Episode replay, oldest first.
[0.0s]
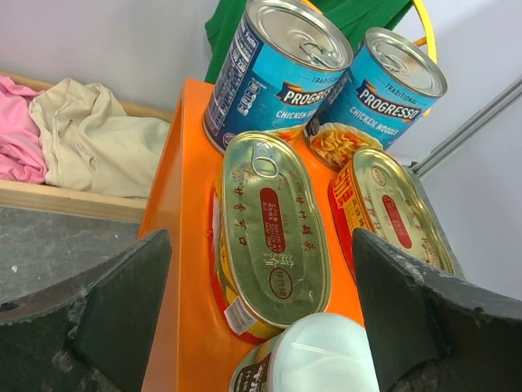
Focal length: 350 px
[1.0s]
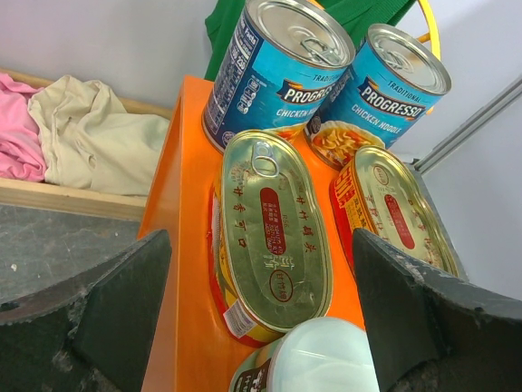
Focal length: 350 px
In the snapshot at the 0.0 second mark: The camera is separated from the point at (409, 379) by 3.6 inches.
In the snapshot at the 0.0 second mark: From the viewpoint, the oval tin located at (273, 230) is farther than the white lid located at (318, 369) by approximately 2.8 inches.
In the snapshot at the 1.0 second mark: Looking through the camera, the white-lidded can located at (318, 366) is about 6.1 inches away.
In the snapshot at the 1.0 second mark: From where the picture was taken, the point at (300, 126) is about 10.6 inches away.
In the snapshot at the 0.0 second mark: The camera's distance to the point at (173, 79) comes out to 26.4 inches.
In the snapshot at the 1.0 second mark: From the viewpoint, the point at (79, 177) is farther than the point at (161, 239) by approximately 16.0 inches.
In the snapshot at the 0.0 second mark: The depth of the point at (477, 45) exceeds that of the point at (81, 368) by 25.8 inches.
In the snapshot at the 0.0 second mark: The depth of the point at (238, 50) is 9.4 inches.
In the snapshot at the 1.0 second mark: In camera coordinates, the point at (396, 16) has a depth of 13.2 inches.
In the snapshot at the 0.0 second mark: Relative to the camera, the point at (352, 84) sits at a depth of 11.4 inches.
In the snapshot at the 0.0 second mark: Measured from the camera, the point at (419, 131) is 37.2 inches away.
